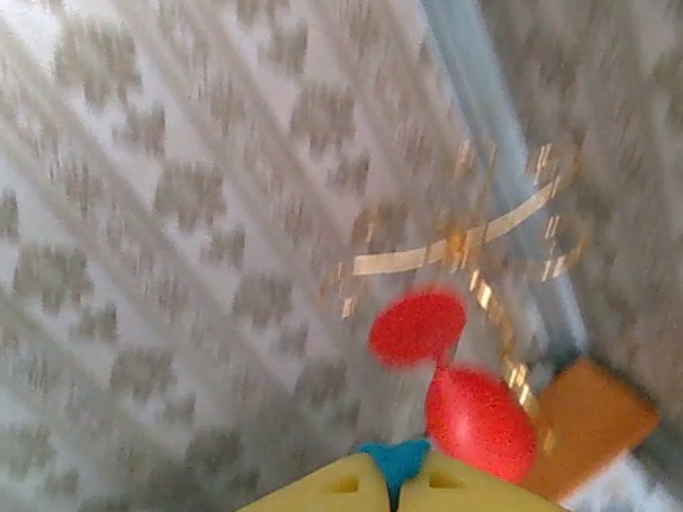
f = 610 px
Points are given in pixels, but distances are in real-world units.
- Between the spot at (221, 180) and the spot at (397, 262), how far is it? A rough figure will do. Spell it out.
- twenty-one centimetres
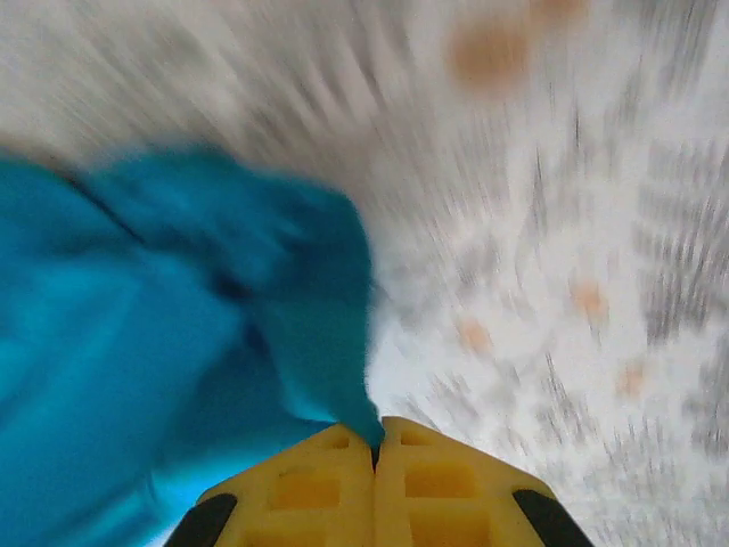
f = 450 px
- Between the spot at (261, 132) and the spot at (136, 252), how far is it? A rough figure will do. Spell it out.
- ten centimetres
